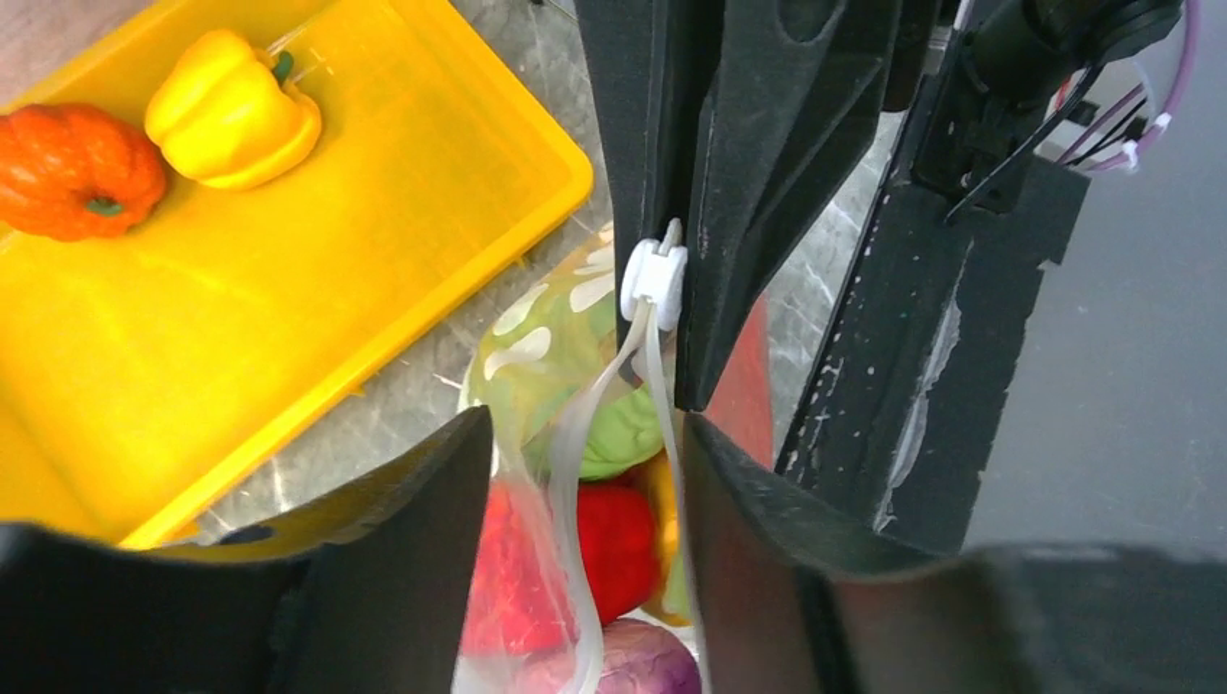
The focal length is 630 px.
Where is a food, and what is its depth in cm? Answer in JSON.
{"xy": [83, 177], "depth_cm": 33.2}
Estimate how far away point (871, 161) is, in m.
0.415
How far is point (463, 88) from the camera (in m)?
0.404
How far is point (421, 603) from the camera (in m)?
0.093
